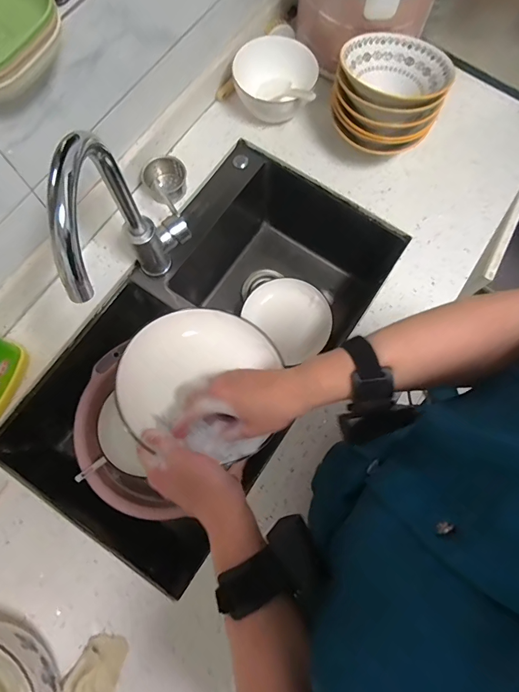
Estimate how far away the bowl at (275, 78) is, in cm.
70.9
